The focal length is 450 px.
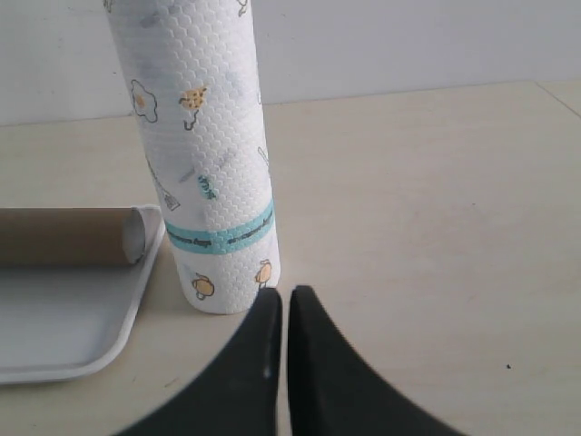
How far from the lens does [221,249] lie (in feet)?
1.018

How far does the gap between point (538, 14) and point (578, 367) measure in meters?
0.506

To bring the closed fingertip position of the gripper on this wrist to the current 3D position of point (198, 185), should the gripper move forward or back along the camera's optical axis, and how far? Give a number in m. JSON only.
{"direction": "forward", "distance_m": 0.161}

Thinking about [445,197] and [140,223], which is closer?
[140,223]

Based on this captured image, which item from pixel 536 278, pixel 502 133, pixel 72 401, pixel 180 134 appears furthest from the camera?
pixel 502 133

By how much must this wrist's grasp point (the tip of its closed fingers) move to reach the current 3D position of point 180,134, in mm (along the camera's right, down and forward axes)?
(-63, -69, 142)

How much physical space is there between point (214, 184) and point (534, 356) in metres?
0.238

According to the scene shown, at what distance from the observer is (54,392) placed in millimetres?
305

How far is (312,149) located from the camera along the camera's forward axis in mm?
555

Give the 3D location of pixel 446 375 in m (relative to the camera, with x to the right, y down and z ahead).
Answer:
(0.102, 0.114, 0.292)

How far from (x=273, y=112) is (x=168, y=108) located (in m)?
0.413

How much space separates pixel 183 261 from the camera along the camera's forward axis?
12.89 inches

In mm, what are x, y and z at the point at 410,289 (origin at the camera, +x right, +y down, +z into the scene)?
(96, 71, 354)

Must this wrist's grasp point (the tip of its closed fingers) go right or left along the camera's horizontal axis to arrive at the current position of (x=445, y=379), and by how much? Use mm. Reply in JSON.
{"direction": "right", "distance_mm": 101}

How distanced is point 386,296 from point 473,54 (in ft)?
1.469

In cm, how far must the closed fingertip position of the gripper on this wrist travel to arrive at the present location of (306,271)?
26.2

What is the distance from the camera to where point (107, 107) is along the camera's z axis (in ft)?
2.218

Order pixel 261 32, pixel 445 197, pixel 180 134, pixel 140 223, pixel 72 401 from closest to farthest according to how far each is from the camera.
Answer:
pixel 180 134, pixel 72 401, pixel 140 223, pixel 445 197, pixel 261 32

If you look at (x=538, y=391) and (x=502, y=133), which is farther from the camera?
(x=502, y=133)

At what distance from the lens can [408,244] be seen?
0.397m

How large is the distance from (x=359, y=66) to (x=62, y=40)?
1.356ft

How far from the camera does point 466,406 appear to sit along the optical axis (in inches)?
10.80

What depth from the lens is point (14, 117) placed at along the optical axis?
683 mm

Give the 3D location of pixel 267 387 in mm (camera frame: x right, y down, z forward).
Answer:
(-3, 30, 72)

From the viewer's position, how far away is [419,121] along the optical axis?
1.946 ft

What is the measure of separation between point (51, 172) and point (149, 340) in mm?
326

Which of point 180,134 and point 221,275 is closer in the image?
point 180,134
